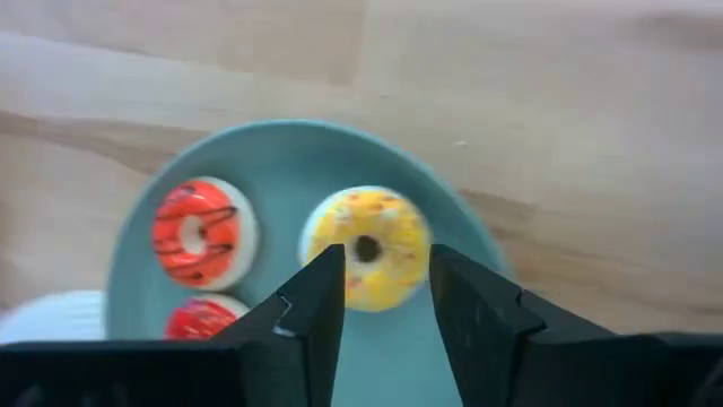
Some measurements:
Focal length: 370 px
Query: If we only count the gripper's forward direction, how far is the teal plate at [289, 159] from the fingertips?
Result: Approximately 0.058 m
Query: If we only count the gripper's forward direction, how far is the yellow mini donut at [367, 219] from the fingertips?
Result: Approximately 0.026 m
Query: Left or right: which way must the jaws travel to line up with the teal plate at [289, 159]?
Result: Left
